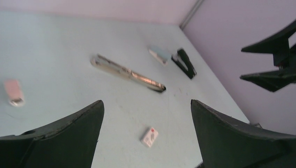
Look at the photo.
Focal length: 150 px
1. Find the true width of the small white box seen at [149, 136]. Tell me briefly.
I'd estimate 1.4 inches.
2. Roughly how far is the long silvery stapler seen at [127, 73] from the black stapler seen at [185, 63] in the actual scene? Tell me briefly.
Approximately 12.1 inches.
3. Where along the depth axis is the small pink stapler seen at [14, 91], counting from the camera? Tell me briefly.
Looks like 13.5 inches.
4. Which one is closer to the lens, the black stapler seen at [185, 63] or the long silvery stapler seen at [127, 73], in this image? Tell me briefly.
The closer one is the long silvery stapler.
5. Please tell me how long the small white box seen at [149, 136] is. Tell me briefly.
It comes to about 2.1 inches.
